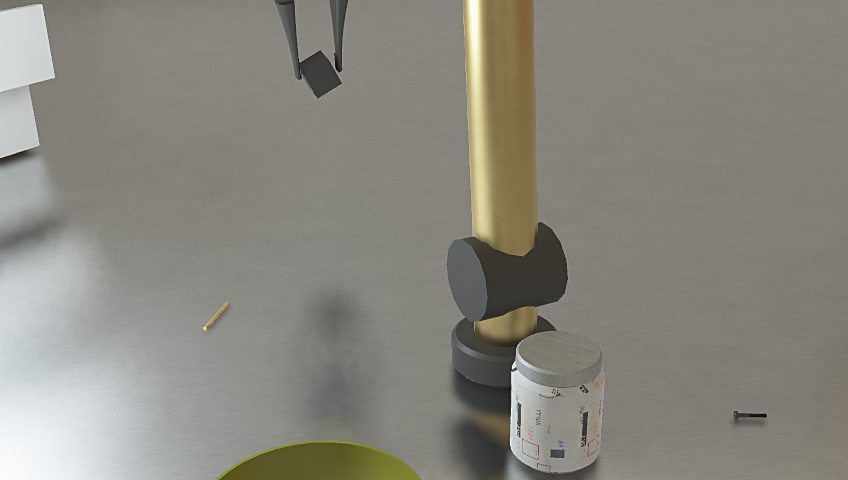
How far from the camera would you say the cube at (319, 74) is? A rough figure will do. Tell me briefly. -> Maybe 1318 millimeters.
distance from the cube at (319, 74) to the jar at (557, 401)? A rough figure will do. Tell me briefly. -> 686 millimeters
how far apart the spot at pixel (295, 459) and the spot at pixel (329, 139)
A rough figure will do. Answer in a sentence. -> The distance is about 963 millimeters.
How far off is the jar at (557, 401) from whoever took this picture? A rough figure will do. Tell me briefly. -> Approximately 788 millimeters.
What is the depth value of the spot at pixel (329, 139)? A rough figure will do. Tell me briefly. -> 1683 millimeters.
